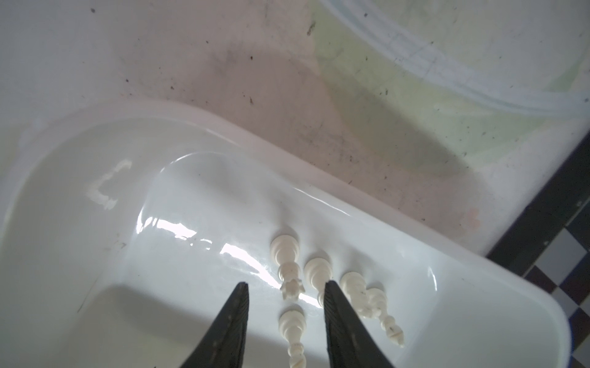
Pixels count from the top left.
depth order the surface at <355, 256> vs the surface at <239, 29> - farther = The surface at <355, 256>
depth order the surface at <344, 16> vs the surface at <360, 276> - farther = The surface at <360, 276>
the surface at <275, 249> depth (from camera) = 13.8 centimetres
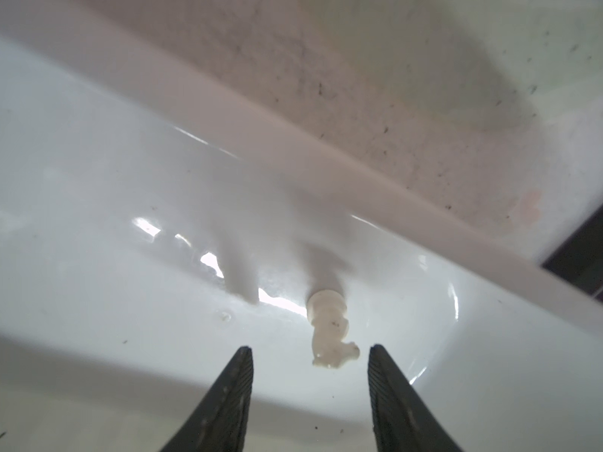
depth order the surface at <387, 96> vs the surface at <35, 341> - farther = The surface at <35, 341>
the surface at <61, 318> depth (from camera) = 10.9 centimetres
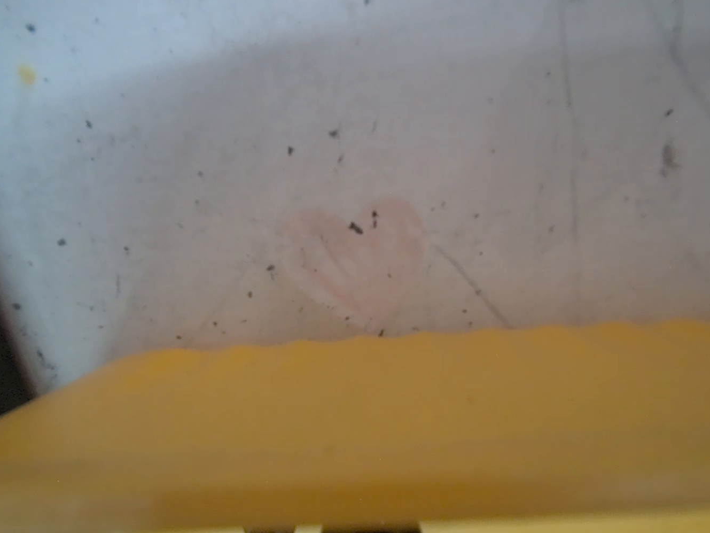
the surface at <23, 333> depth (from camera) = 10.3 centimetres
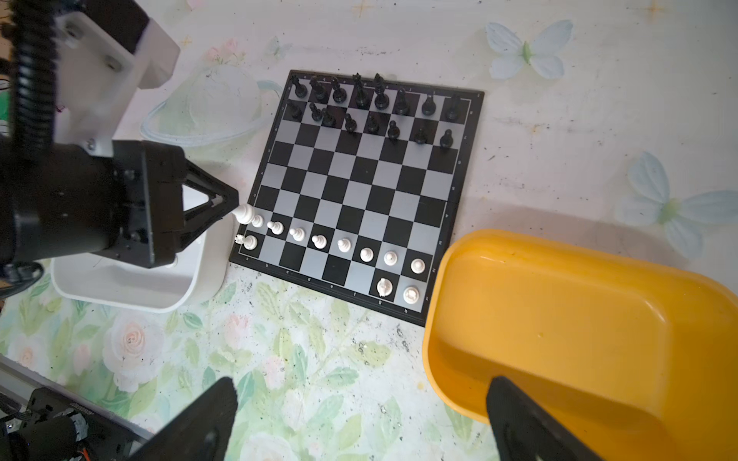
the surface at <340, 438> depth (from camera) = 31.2 centimetres
